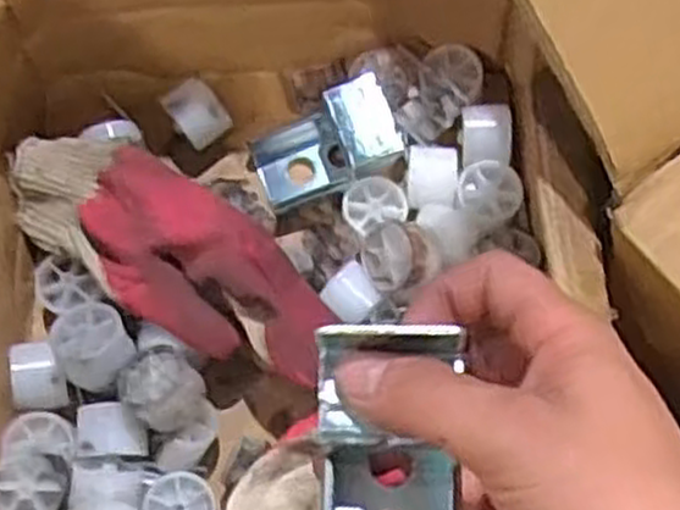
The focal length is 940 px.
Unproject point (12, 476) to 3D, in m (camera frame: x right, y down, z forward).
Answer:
(-0.150, 0.101, 0.429)

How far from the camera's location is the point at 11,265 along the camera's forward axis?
19.27 inches

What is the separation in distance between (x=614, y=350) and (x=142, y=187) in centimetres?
26.9

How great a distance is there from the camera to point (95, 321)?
0.461m

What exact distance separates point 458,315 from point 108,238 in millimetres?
212

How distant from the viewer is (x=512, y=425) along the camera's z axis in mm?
252

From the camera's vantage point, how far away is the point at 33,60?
517 mm

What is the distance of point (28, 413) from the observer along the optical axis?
0.466m

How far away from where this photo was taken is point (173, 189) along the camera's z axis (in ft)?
1.522

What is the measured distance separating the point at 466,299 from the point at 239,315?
0.163m

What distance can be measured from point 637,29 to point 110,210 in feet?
0.849

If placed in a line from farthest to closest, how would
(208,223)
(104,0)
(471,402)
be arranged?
(104,0) > (208,223) > (471,402)

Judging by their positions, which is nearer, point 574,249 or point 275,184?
point 574,249

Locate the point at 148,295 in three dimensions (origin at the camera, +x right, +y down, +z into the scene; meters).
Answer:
(-0.093, 0.020, 0.456)

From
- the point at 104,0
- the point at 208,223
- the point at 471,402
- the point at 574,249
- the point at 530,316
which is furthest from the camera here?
the point at 104,0

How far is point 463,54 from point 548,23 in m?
0.170

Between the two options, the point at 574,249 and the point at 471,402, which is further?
the point at 574,249

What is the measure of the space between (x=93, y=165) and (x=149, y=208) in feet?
0.166

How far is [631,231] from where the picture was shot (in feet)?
1.271

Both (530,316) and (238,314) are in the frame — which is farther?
(238,314)

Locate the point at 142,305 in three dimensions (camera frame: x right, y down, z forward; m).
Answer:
(-0.096, 0.025, 0.457)

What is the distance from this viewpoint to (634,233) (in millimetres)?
387

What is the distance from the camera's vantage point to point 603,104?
0.375m
